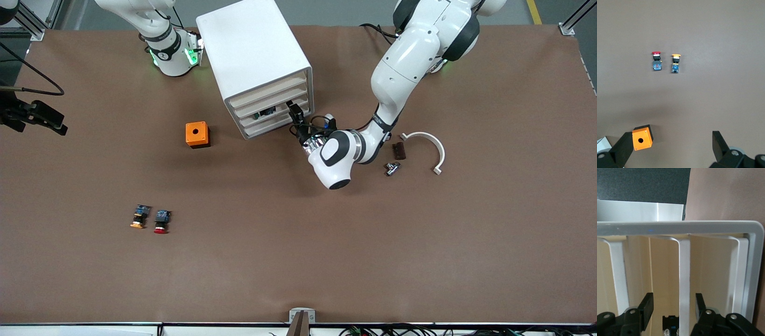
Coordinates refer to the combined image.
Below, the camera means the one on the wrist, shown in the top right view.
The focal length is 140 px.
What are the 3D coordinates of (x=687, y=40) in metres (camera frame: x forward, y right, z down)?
(0.585, 0.026, -0.190)

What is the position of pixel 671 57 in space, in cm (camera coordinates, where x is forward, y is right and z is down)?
(59.3, -3.9, -11.4)

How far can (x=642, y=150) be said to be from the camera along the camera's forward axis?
2.086ft

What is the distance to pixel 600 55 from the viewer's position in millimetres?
583

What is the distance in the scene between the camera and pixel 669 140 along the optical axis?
63.4 centimetres

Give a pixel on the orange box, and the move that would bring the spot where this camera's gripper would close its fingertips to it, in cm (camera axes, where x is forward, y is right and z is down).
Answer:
(642, 138), offset (39.9, -15.1, 16.7)

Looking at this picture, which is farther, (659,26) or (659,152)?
(659,152)

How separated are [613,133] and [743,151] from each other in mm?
625

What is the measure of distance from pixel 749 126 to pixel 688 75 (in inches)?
14.94

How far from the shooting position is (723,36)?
58.7cm

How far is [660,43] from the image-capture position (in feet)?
1.917

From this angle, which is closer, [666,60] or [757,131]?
[666,60]

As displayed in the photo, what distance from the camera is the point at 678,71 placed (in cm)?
60.0

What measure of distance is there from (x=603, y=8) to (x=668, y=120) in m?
0.553

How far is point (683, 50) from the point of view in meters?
0.590

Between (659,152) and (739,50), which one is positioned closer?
(739,50)

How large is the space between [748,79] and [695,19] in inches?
13.94

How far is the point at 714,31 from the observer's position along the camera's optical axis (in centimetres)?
58.4
